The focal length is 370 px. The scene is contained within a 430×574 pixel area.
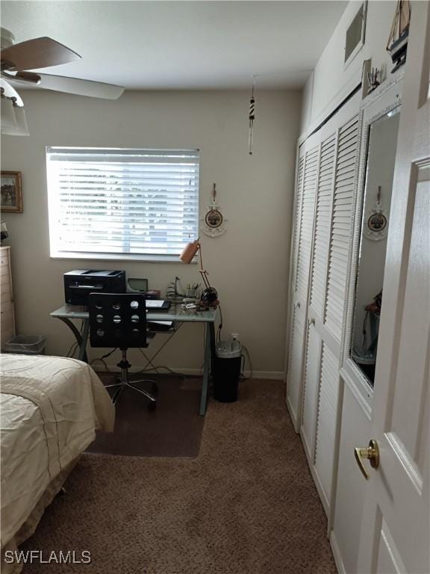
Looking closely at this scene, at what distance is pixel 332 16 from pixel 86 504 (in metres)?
2.84

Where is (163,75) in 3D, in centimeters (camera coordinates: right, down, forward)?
(-38, -159, 280)

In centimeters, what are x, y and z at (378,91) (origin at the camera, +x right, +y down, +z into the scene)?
(57, -69, 131)

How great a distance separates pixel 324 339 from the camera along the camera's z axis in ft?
6.62

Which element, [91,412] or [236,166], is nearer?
[91,412]

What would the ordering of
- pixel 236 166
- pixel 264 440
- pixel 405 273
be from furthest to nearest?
1. pixel 236 166
2. pixel 264 440
3. pixel 405 273

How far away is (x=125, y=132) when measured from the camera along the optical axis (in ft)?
10.9

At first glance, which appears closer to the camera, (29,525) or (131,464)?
(29,525)

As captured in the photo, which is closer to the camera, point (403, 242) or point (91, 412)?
point (403, 242)

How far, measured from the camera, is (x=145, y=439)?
8.46 ft

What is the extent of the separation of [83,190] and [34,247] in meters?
0.71

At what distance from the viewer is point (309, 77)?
9.06ft

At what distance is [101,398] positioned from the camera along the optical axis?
7.28ft

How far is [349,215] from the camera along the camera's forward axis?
1.66 metres

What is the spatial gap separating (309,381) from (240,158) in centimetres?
199

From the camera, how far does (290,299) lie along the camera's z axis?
3268 millimetres

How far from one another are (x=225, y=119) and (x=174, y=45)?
40.2 inches

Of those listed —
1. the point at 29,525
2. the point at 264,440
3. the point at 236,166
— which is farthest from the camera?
the point at 236,166

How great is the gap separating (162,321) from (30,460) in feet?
5.22

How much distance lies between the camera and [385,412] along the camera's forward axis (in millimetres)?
877

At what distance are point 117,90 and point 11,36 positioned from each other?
1.72ft

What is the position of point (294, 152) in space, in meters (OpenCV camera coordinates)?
(0.69, -1.17, 3.25)

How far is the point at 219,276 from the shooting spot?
3455 mm
